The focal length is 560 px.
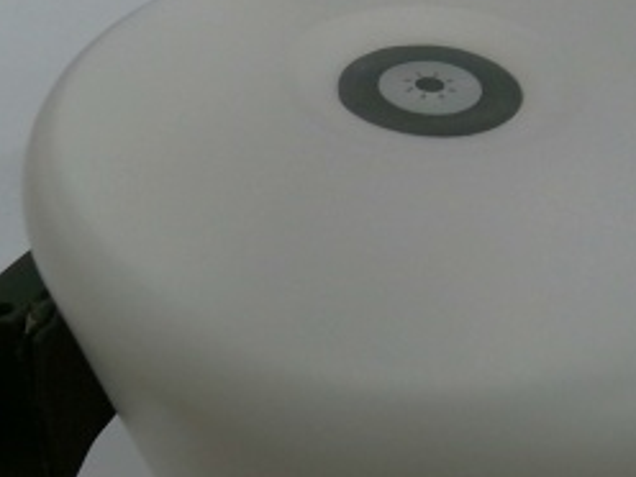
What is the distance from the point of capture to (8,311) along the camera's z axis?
7.4cm

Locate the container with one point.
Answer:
(457, 229)

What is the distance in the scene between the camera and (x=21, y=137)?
0.723 feet

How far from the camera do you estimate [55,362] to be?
0.076m

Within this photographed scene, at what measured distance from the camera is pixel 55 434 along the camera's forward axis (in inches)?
3.08

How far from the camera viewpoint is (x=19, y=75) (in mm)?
246

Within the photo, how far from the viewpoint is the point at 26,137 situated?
22.1 centimetres

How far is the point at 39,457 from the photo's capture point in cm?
7.8
